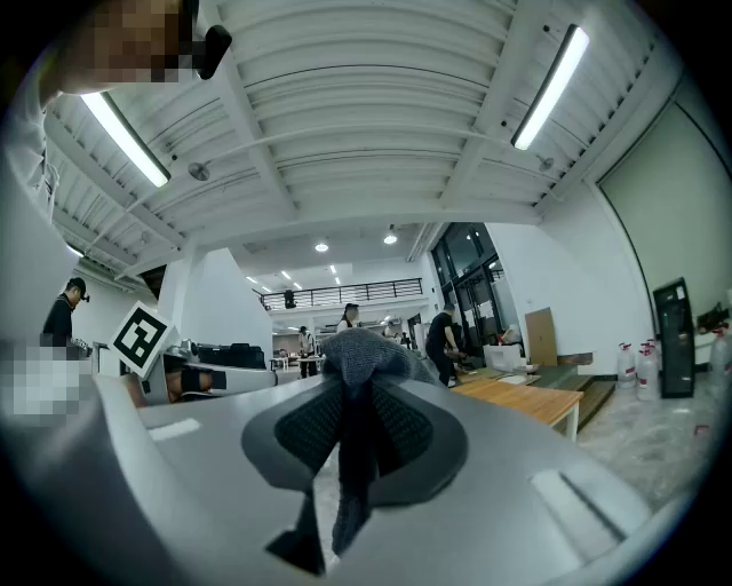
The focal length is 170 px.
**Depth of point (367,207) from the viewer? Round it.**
195 cm

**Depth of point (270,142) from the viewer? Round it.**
109 cm

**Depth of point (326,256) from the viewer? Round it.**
770 cm

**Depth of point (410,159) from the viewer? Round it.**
151 cm

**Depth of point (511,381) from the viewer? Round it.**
201 cm

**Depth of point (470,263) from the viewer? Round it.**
489 cm

